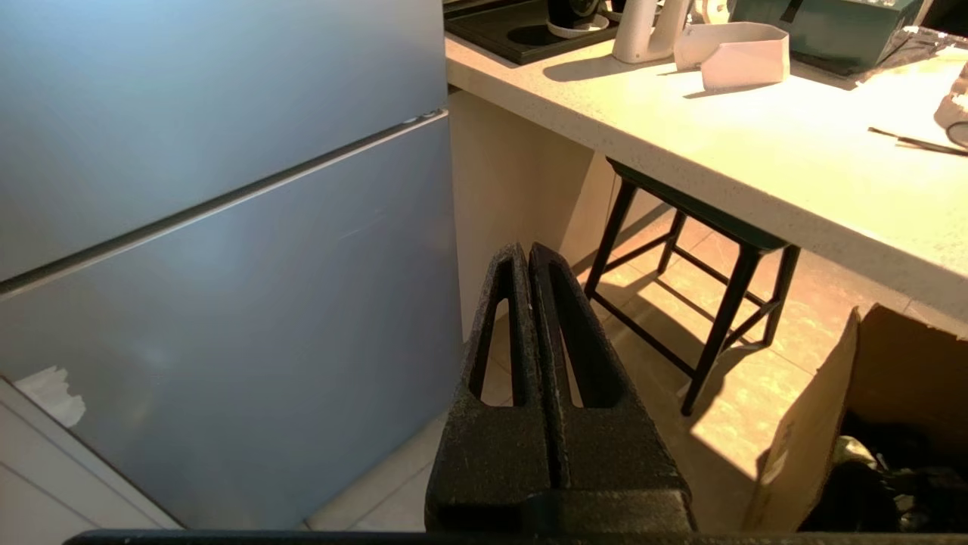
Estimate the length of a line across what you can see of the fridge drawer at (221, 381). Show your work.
Actual size ≈ 64.9 cm
Opposite edges: (81, 439), (457, 284)
Apparent size = √((457 - 81)² + (439 - 284)²) = 407 px
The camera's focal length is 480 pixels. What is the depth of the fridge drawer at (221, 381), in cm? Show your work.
Distance from the camera = focal length × actual size / apparent size = 480 × 64.9 / 407 = 76.5 cm
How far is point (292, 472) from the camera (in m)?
0.94
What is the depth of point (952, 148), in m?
0.54
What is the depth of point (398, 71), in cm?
67.9
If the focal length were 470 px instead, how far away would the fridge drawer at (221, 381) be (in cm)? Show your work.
Distance from the camera = focal length × actual size / apparent size = 470 × 64.9 / 407 = 74.9 cm
